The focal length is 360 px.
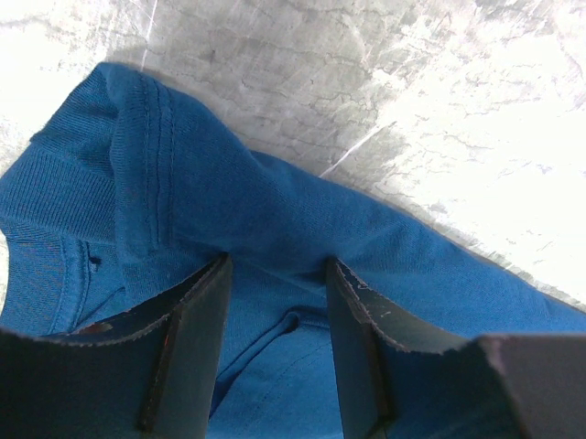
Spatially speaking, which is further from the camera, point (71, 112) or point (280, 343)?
point (280, 343)

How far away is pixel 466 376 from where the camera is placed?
38 mm

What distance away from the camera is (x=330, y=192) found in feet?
0.452

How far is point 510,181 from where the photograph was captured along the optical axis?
16.5cm

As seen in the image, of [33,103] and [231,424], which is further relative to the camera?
[231,424]

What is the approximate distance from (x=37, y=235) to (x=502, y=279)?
20.9cm

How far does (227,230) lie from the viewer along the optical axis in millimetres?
127

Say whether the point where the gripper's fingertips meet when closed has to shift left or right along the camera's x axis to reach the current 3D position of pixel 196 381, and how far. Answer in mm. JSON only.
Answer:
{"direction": "left", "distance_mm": 21}

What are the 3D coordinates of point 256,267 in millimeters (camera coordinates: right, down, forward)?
(-14, 19, 148)

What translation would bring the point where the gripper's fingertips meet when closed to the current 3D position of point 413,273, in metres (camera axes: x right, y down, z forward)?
(0.061, 0.005, 0.012)

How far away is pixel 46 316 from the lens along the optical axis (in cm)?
14.3

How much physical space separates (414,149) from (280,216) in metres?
0.063

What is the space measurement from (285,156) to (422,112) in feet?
0.183

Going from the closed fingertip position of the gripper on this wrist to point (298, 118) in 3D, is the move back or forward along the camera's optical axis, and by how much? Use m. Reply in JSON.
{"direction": "back", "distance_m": 0.021}

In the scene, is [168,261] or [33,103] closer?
[33,103]

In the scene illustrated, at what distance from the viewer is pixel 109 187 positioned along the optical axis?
117mm

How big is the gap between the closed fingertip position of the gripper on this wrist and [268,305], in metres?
0.024

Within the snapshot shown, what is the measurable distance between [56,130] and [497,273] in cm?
20.1

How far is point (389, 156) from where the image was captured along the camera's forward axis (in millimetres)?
145

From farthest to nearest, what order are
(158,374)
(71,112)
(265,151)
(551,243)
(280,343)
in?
(551,243)
(280,343)
(265,151)
(71,112)
(158,374)

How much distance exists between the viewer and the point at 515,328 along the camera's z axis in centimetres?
19.8

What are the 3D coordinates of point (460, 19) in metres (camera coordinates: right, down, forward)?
(0.058, -0.070, 0.122)

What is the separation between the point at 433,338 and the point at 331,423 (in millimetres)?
159

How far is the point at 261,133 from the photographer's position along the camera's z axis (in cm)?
12.8

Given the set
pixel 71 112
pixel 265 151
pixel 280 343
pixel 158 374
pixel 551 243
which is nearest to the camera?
pixel 158 374

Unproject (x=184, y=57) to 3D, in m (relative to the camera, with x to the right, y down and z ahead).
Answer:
(-0.033, -0.051, 0.110)

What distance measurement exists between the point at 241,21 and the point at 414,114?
0.072m
